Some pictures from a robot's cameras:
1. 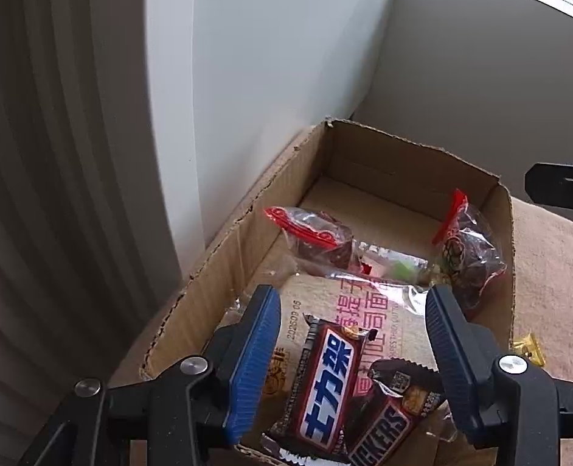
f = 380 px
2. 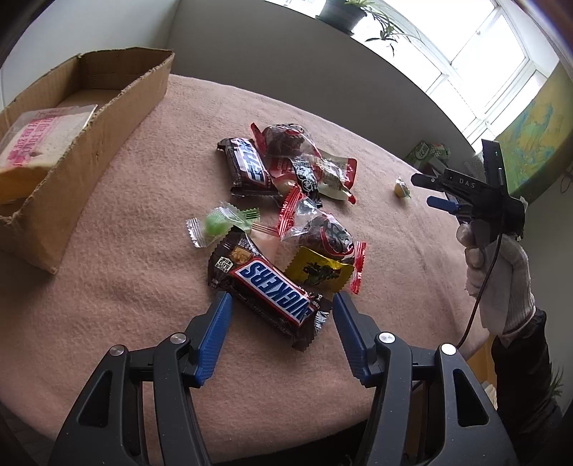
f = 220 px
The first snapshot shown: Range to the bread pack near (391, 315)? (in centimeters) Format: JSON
{"value_cm": 20.3}
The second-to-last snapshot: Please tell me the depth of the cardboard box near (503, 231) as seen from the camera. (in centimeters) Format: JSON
{"value_cm": 24.4}
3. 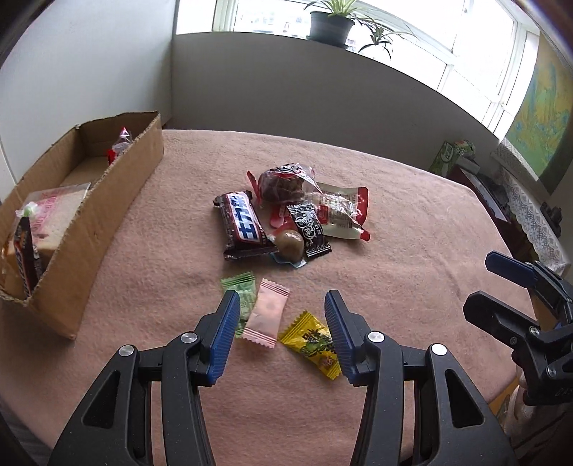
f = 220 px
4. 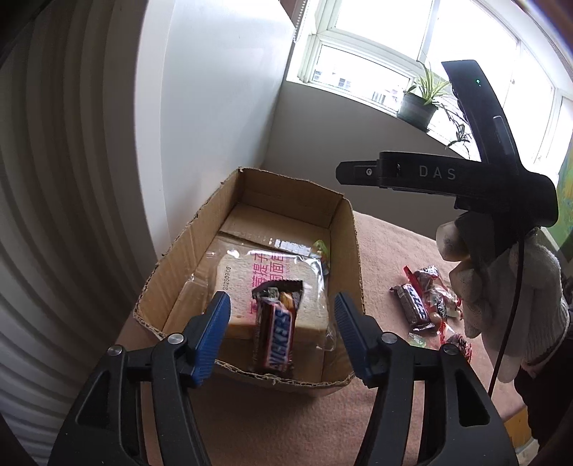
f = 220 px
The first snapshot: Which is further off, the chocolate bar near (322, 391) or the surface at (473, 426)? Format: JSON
{"value": "chocolate bar near (322, 391)"}
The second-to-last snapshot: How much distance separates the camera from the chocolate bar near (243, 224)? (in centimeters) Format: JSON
{"value_cm": 17.4}
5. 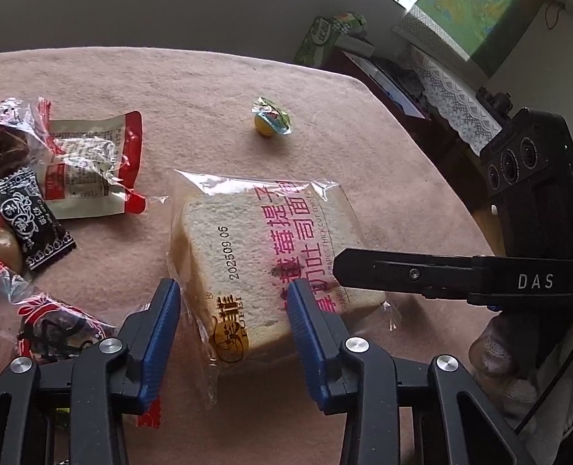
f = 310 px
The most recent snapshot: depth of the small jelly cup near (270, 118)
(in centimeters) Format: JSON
{"value_cm": 23.9}
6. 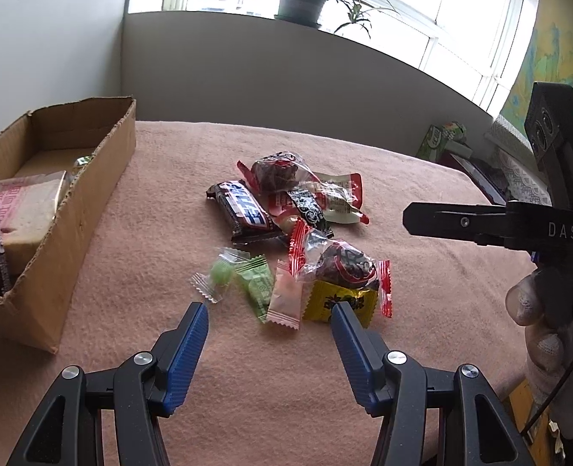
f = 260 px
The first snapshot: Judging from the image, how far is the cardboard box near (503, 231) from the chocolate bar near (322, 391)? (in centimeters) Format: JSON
{"value_cm": 18.3}
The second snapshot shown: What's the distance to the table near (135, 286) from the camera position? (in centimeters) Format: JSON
{"value_cm": 10.6}
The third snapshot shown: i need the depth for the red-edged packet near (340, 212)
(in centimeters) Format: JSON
{"value_cm": 20.9}
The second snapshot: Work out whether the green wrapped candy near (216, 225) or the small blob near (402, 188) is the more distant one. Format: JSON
{"value": "small blob"}
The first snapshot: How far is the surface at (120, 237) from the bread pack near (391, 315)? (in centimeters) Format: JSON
{"value_cm": 19.9}
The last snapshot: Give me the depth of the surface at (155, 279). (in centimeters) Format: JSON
{"value_cm": 15.5}
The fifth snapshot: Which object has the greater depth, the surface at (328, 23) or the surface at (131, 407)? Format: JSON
{"value": "surface at (328, 23)"}
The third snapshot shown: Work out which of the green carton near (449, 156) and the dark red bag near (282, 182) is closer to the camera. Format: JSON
{"value": "dark red bag"}
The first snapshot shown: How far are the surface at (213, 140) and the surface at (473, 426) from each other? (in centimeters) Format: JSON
{"value_cm": 22.5}
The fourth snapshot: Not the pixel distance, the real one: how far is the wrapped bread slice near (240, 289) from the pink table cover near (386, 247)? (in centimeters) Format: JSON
{"value_cm": 27.0}
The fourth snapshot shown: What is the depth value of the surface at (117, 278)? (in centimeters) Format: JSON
{"value_cm": 27.4}
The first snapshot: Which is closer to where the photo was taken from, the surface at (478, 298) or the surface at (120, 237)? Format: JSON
{"value": "surface at (478, 298)"}
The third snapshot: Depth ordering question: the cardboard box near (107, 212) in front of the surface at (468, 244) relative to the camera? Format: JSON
{"value": true}
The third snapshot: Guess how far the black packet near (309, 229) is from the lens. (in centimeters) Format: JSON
{"value_cm": 18.8}
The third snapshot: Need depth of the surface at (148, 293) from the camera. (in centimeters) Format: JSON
{"value_cm": 13.7}
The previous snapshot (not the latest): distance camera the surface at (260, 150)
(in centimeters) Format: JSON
{"value_cm": 23.8}
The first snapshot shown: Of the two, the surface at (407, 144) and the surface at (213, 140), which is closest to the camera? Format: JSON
{"value": "surface at (213, 140)"}
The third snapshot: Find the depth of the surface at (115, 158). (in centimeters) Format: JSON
{"value_cm": 14.7}
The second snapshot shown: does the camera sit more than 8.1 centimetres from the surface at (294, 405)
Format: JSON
{"value": true}
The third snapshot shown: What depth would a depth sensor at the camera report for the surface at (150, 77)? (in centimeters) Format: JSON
{"value_cm": 40.2}
